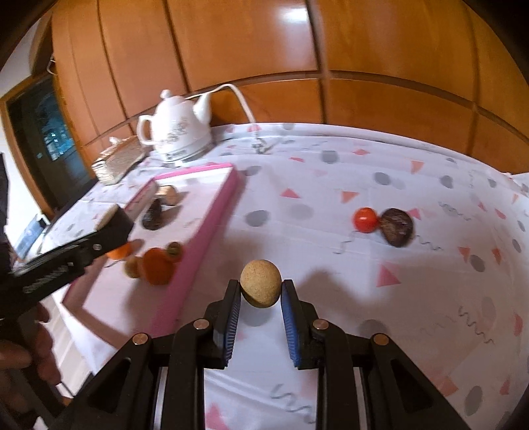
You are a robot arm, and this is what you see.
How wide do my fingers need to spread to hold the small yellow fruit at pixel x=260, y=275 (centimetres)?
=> 2.3 cm
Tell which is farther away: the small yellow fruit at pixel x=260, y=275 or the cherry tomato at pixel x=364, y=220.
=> The cherry tomato
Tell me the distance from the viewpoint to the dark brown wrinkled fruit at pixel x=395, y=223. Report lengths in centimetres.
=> 17.8 cm
